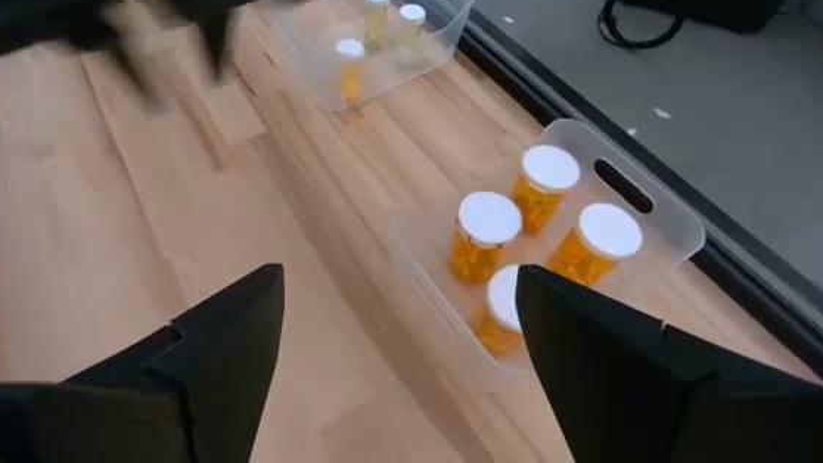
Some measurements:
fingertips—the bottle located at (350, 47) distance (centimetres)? 38.8 cm.
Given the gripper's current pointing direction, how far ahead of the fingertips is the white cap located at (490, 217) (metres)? 0.220 m.
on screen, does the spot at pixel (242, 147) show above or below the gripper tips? Above.
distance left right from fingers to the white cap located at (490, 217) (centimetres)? 8.0 cm to the right.
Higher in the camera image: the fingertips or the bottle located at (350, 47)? The bottle located at (350, 47).
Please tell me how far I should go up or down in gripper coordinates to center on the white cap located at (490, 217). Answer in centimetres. 7.4 cm down.
